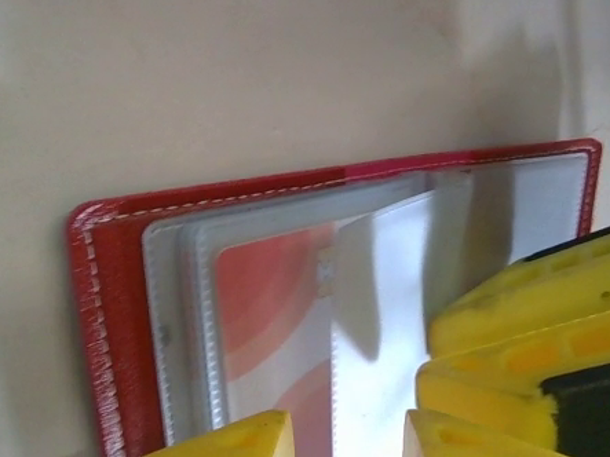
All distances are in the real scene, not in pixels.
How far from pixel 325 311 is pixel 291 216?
0.94 inches

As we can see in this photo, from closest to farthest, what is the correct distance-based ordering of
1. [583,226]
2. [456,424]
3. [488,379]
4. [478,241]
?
[456,424] → [488,379] → [478,241] → [583,226]

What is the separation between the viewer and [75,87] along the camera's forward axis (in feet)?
0.298

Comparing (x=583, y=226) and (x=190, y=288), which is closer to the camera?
(x=190, y=288)

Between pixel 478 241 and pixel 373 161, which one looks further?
pixel 478 241

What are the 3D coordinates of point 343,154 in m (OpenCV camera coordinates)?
(0.009, -0.017, 0.124)

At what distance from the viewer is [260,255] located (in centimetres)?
10.5

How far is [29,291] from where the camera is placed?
94mm

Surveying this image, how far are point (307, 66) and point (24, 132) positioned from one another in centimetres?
5.5

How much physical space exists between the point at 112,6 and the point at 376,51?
5.8 cm

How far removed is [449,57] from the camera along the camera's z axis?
0.445ft

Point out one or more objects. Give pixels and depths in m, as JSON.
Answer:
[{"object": "red-and-white plastic credit card", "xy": [269, 333], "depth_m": 0.109}]

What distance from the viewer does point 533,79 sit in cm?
15.6

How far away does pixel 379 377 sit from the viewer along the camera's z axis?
0.135 metres

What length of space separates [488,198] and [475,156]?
0.044ft

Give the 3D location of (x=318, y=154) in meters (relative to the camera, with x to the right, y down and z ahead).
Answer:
(0.003, -0.016, 0.120)

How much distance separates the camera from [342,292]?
0.391ft

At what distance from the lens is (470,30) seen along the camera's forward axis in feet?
0.451
